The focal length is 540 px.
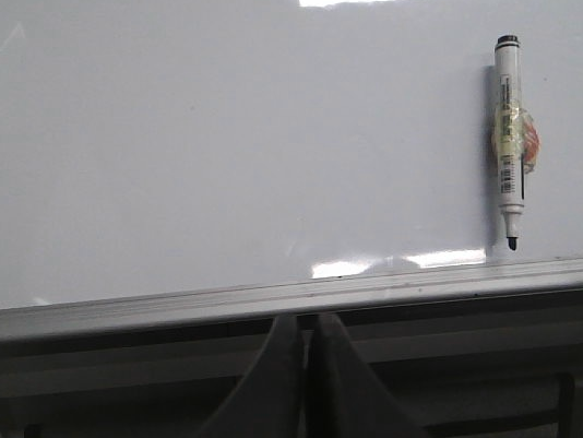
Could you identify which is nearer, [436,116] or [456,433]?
[436,116]

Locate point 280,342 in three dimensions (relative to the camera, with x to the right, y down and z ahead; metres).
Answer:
(-0.002, 0.022, 0.097)

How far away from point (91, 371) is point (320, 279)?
6.11 inches

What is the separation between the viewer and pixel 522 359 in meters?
0.392

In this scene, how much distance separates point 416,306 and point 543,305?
0.081 meters

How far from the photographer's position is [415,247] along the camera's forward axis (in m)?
0.335

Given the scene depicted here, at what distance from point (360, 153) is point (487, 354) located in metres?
0.170

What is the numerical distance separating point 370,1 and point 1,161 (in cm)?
26.0

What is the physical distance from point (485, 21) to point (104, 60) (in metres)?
0.255

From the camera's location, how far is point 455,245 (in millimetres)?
335

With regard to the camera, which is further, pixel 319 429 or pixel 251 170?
pixel 251 170

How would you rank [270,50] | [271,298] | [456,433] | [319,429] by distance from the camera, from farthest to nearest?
[456,433] → [270,50] → [271,298] → [319,429]

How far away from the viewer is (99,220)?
1.104 feet

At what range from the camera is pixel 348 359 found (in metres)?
0.092

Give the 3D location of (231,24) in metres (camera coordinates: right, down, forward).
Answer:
(-0.040, -0.130, 0.359)

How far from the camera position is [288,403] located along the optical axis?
8.0 centimetres

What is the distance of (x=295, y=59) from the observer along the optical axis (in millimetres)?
355

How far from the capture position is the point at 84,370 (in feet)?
1.136

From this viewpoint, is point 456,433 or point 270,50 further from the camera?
point 456,433

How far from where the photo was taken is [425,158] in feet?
1.128

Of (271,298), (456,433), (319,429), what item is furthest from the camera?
(456,433)

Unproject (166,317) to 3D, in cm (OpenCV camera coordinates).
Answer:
(-7.4, 5.8, 32.4)

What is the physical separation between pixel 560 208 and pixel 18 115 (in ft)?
1.145
